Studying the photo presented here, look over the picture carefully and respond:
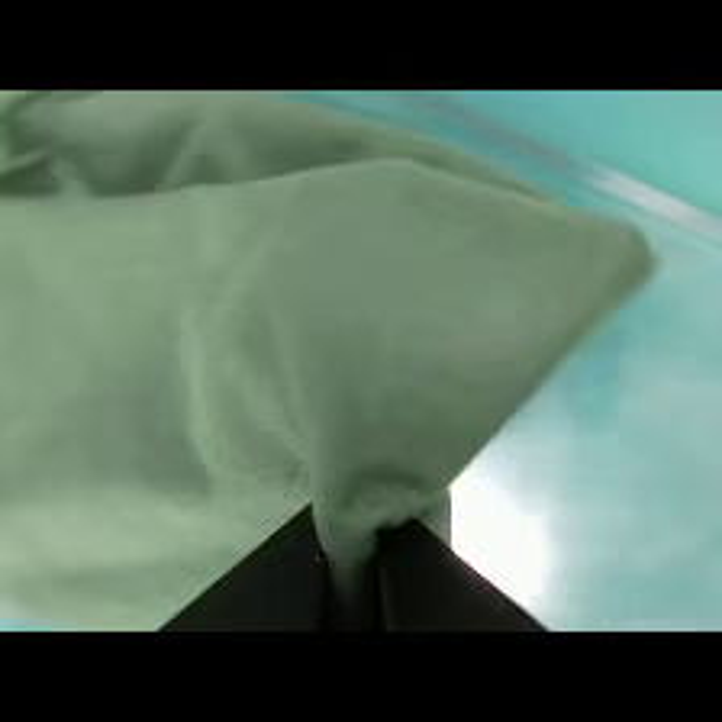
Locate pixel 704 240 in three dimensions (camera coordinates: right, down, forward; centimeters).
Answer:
(13.1, -5.4, 24.9)

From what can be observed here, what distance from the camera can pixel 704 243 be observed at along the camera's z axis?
0.818 ft

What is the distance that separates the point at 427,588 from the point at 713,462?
20.3 centimetres

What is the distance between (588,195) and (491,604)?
7.18 inches

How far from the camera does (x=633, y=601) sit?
301 millimetres

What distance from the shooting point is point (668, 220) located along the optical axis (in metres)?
0.25

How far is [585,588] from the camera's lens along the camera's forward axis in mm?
304

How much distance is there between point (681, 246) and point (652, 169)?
28 mm

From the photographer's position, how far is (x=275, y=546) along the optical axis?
0.451 feet

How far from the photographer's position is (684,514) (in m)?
0.28

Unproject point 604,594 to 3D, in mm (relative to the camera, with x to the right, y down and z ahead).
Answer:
(119, 79, 303)

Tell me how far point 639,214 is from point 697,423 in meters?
0.08

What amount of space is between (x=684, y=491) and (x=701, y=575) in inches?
1.47

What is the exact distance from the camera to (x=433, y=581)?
0.403 feet

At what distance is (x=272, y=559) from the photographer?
132 millimetres

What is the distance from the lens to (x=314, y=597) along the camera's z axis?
11.7 cm

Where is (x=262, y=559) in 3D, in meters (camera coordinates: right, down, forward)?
(-0.009, 0.028, 0.132)
